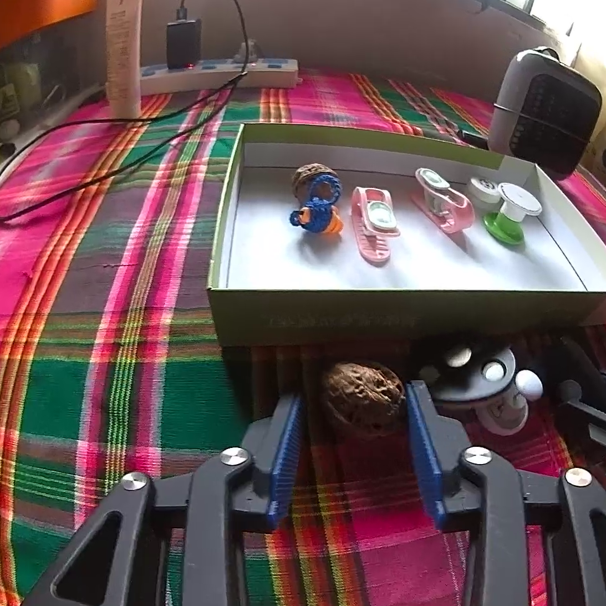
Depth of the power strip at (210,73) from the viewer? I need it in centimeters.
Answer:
31.5
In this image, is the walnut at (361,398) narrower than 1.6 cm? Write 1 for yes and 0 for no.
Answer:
0
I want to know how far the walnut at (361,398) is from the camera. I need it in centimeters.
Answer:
10.4
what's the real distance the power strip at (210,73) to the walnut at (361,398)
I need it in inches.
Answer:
16.1
